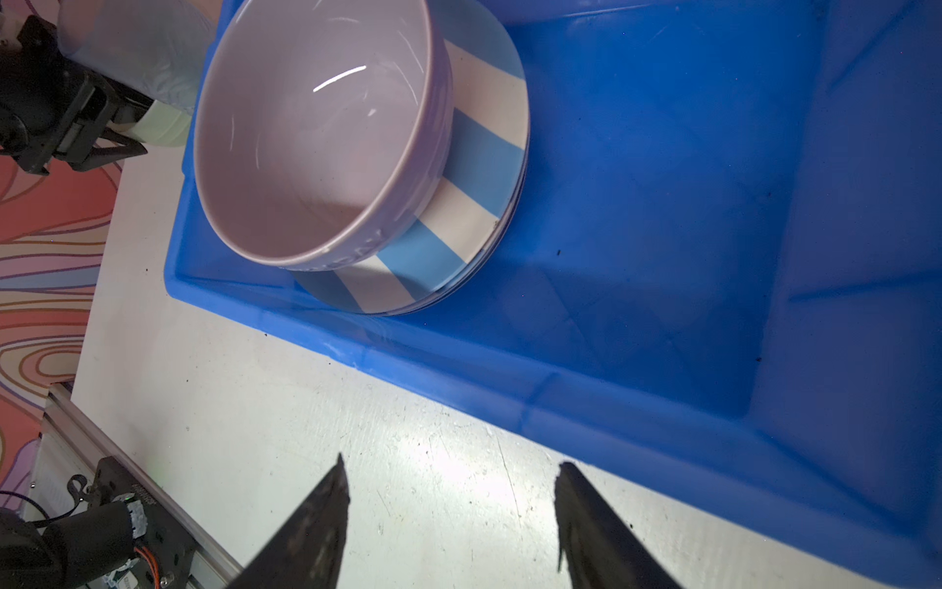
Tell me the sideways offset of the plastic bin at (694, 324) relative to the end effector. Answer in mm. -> 132mm to the right
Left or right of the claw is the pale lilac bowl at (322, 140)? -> left
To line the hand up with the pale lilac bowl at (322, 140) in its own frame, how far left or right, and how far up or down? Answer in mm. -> 86mm to the left and 73mm up
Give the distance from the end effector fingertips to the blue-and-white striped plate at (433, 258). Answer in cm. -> approximately 12.4cm
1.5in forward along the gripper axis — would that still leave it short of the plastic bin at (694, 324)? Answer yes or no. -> yes
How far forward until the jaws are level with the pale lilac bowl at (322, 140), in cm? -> approximately 18.5cm
